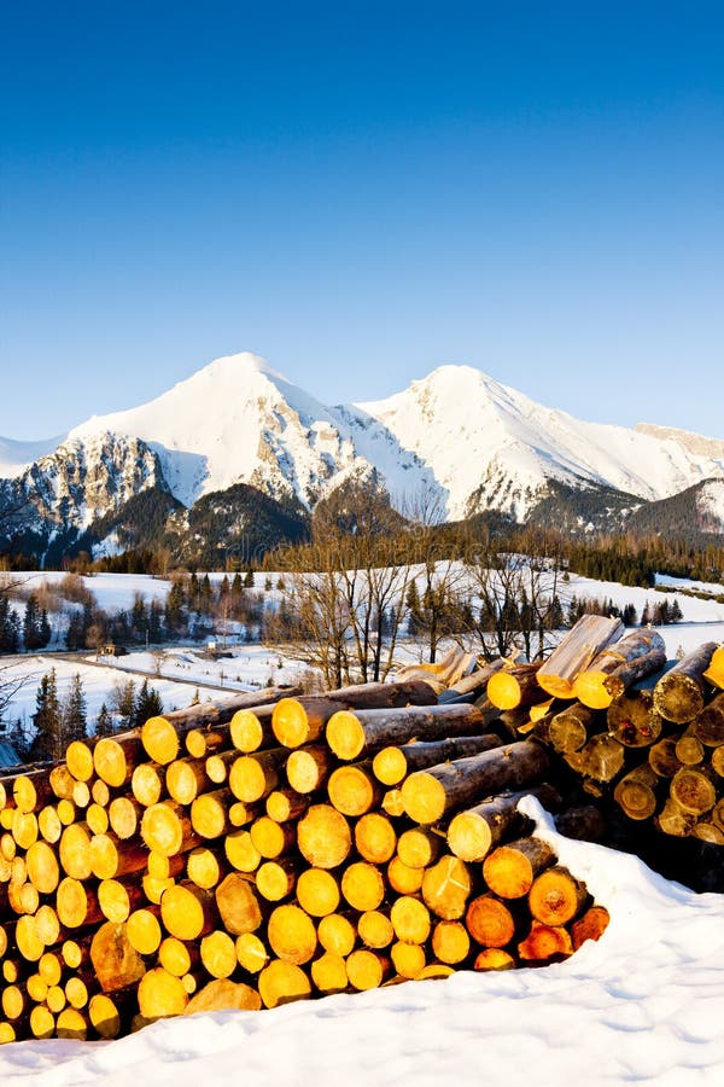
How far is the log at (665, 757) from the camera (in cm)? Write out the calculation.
Opposite edges: (665, 737), (665, 779)
Physical size ≈ 34.3 cm
Size in pixels = 779 - 737 = 42 px
Focal length ≈ 740 px
Depth = focal length * physical size / size in pixels = 740 * 34.3 / 42 = 604.3 cm
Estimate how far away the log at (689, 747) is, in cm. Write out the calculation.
Opposite edges: (689, 727), (689, 766)
Physical size ≈ 31.0 cm
Size in pixels = 766 - 727 = 39 px
Depth = focal length * physical size / size in pixels = 740 * 31.0 / 39 = 588.2 cm
